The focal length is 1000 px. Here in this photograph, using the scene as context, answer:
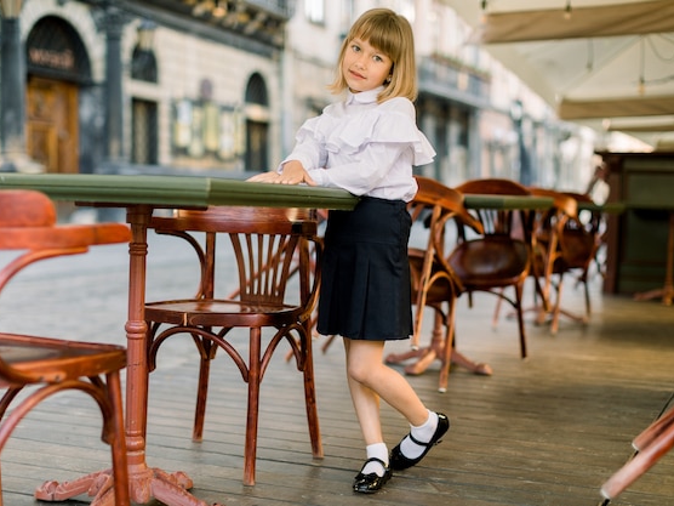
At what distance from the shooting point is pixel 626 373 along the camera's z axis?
185 inches

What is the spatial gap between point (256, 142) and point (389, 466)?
18.2 metres

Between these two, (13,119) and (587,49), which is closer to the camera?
(587,49)

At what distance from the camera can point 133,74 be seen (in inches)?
655

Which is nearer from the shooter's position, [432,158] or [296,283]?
[432,158]

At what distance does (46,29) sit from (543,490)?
1365 centimetres

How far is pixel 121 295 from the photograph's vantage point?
312 inches

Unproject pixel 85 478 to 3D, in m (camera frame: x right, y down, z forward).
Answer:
(-0.65, 0.58, 2.57)

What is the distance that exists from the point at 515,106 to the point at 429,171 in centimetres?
698

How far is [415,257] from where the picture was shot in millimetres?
4334

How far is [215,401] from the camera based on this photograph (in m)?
3.88

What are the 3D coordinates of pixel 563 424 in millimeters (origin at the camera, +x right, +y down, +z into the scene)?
(811, 613, 3594)

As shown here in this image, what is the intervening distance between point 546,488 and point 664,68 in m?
8.10

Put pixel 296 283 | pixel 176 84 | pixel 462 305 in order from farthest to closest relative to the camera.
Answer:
pixel 176 84
pixel 296 283
pixel 462 305

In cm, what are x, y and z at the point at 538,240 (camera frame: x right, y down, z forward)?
(127, -8, 632)

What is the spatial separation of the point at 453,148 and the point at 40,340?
2885 centimetres

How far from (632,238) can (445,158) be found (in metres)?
21.2

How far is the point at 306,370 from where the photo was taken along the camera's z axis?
3.03 m

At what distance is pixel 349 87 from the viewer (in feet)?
9.22

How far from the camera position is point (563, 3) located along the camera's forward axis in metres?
6.69

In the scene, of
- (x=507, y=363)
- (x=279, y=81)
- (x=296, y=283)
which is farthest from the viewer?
(x=279, y=81)

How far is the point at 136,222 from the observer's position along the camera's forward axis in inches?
95.9

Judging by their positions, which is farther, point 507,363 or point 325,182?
point 507,363
